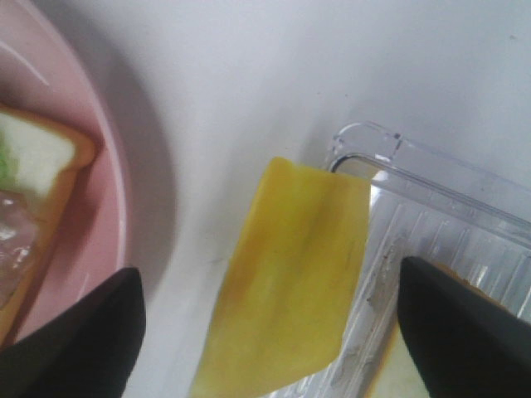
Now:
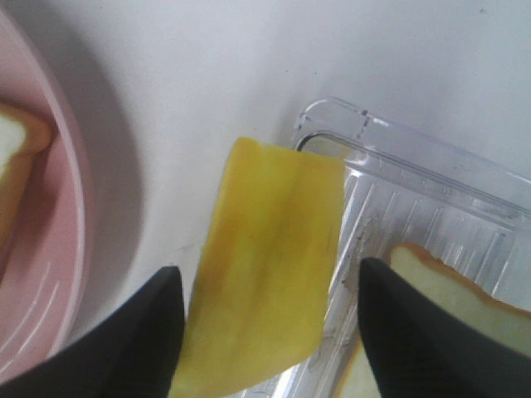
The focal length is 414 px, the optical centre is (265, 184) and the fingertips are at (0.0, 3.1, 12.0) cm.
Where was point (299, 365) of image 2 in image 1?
[321, 379]
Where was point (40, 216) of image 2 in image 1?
[80, 228]
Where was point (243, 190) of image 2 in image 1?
[274, 206]
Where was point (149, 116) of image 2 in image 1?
[186, 134]
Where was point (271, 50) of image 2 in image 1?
[305, 72]
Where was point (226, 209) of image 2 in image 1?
[256, 224]
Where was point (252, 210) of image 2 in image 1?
[281, 225]
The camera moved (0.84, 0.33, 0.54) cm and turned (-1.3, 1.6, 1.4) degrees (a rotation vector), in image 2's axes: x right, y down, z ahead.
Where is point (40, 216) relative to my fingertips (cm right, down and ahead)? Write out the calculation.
Same point in image 1: (80, 228)
Lens distortion: small
Without the rotation = (80, 228) rotated by (1.3, -1.6, -1.4) degrees = (67, 224)
Shift in x = 67 − 40 = 27 px
Pixels from centre = 67 − 265 = -198 px
Depth = (focal length × move right − pixels from centre × move ahead) / shift = (414 × 0.84 − (-198) × 0.54) / 27 = (347.76 − (-106.92)) / 27 = 454.68 / 27 = 16.8 cm
Right of the camera = (x − centre x) × depth / focal length = (40 − 265) × 16.8 / 414 = -9.1 cm
Down from the camera = (y − centre y) × depth / focal length = (216 − 184) × 16.8 / 414 = 1.3 cm
Offset = (right, down, depth) − fingertips = (-9.1, 1.3, 16.8) − (0.0, 3.1, 12.0) = (-9.1, -1.8, 4.8) cm
Between the fingers? no
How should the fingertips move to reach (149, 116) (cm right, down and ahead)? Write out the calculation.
Same point in image 1: (186, 134)
Lens distortion: small
Without the rotation = (186, 134) rotated by (1.3, -1.6, -1.4) degrees = (172, 126)
Shift in x = 172 − 149 = 23 px
Pixels from centre = 172 − 265 = -93 px
Depth = (focal length × move right − pixels from centre × move ahead) / shift = (414 × 0.84 − (-93) × 0.54) / 23 = (347.76 − (-50.22)) / 23 = 397.98 / 23 = 17.3 cm
Right of the camera = (x − centre x) × depth / focal length = (149 − 265) × 17.3 / 414 = -4.8 cm
Down from the camera = (y − centre y) × depth / focal length = (116 − 184) × 17.3 / 414 = -2.8 cm
Offset = (right, down, depth) − fingertips = (-4.8, -2.8, 17.3) − (0.0, 3.1, 12.0) = (-4.8, -5.9, 5.3) cm
Between the fingers? no
